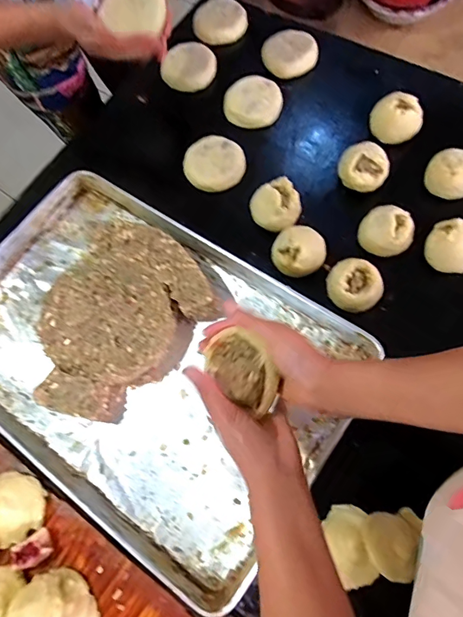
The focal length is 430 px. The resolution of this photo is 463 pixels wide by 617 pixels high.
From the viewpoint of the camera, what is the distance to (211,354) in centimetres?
46.3

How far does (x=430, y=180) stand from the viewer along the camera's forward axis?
0.687 metres

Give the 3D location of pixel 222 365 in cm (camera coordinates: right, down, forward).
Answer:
(-0.9, 5.8, 44.3)

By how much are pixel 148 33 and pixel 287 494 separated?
65.6 cm

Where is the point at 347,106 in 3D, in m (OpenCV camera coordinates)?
(0.220, -0.382, 0.822)

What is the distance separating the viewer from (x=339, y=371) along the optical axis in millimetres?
402

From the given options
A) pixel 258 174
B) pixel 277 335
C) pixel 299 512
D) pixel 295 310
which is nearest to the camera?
pixel 299 512

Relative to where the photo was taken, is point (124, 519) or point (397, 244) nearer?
point (124, 519)

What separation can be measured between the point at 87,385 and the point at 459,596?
49.1cm

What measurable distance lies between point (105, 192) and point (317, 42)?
1.604 ft

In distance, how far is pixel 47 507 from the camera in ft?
1.914

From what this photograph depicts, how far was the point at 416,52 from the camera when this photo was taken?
32.74 inches

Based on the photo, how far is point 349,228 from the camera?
31.26 inches

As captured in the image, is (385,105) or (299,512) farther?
(385,105)

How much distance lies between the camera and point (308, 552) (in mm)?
346

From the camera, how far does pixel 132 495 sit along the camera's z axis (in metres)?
0.601

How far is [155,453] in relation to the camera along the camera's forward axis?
622mm

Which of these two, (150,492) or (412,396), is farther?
(150,492)

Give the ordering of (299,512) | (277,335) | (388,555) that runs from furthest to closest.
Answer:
(388,555) > (277,335) > (299,512)

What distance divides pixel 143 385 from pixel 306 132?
1.756 feet

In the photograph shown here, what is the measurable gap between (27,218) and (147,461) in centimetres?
45.2

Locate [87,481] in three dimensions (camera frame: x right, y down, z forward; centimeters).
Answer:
(-20.2, 24.3, 60.9)

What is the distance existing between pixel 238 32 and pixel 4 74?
0.486m
